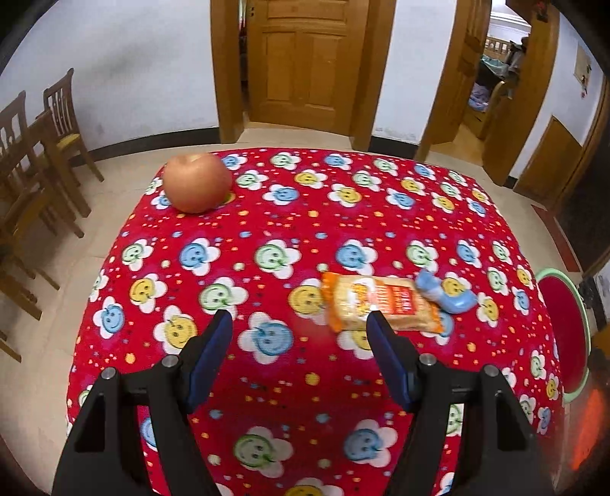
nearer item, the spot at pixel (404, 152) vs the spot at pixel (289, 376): the spot at pixel (289, 376)
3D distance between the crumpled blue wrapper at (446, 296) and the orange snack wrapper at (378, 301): 66 millimeters
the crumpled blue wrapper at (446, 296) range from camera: 168 millimeters
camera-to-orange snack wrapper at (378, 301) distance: 163 millimeters
